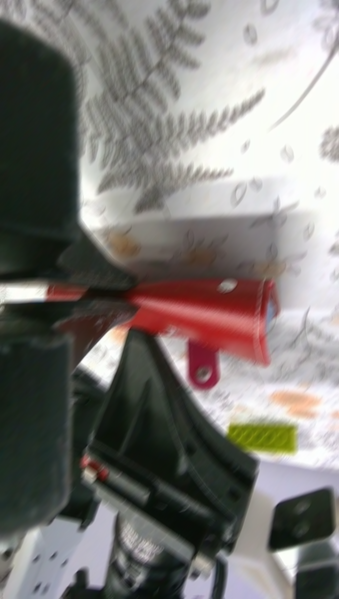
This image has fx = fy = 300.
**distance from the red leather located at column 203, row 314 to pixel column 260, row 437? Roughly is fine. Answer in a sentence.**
I get 33 centimetres.

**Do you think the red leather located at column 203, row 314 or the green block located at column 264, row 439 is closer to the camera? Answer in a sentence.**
It looks like the red leather is nearer.

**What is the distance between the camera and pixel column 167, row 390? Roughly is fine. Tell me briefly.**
18 centimetres from the camera.

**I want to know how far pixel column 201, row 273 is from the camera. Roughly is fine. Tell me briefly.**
Close to 17 centimetres.

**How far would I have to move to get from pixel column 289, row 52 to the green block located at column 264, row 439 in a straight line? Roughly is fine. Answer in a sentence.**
They're about 40 centimetres apart.

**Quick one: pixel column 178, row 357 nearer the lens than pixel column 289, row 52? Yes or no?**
No

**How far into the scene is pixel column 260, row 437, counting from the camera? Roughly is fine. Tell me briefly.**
Looks like 39 centimetres.

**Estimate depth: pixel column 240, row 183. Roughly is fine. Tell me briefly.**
12 centimetres.

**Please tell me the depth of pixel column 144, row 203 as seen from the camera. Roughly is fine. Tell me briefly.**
Around 14 centimetres.

